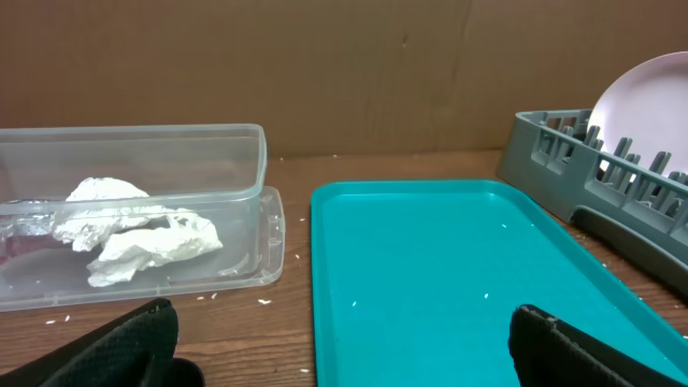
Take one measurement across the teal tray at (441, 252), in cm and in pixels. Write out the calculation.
Physical span: about 30.6 cm
Edge pixels: (313, 283), (620, 283)
Span in the image = 620 - 313 = 307 px
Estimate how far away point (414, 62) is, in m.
0.577
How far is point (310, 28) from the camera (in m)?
0.524
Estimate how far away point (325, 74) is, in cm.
56.2
